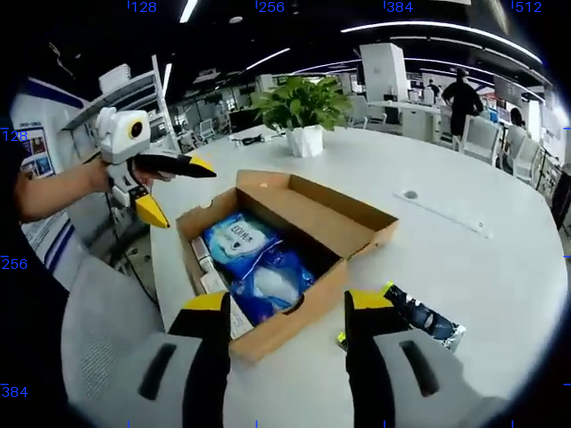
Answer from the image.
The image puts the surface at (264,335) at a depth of 15.7 centimetres.
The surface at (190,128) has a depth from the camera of 516.6 centimetres.
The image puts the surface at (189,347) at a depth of 5.3 centimetres.
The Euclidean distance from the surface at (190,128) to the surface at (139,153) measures 631.9 centimetres.
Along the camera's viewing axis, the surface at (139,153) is 20.9 centimetres out.
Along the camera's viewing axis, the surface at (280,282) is 23.2 centimetres out.
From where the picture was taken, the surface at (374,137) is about 83.0 centimetres away.
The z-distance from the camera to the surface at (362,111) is 249.2 centimetres.
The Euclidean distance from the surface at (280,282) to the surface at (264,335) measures 8.2 centimetres.
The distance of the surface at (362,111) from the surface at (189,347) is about 317.9 centimetres.
